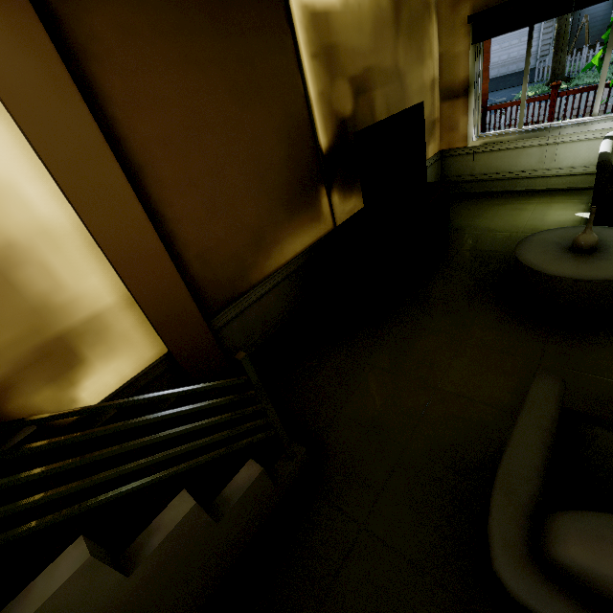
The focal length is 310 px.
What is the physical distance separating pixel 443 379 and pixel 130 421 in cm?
194

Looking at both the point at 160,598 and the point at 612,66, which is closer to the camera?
the point at 160,598

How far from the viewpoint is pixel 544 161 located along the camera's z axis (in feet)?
13.4

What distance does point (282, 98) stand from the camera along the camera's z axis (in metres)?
2.38

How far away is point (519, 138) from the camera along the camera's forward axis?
412cm

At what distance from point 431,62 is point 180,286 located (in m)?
4.47

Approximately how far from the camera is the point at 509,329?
2.39 m

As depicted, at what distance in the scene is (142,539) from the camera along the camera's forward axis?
116 cm

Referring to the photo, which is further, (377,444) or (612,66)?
(612,66)

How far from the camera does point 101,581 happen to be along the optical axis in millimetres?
999

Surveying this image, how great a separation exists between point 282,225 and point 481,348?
6.09 ft

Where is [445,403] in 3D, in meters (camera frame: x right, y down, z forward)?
(0.91, 0.64, 2.01)

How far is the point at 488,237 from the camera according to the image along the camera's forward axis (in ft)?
11.9

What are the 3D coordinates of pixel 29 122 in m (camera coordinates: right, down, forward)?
(-1.22, -0.81, 1.34)

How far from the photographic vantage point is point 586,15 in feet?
53.1

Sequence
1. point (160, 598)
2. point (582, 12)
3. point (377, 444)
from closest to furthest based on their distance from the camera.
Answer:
point (160, 598)
point (377, 444)
point (582, 12)

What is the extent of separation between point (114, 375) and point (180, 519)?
103 cm

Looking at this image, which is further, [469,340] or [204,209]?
[469,340]

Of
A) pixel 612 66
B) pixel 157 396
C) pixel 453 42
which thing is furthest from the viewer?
pixel 612 66

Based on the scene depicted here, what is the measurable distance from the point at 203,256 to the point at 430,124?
4.04 metres

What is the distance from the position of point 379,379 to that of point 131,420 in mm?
1726

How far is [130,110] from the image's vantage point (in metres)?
1.66

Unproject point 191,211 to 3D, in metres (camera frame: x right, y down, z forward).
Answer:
(-0.76, -0.63, 2.01)
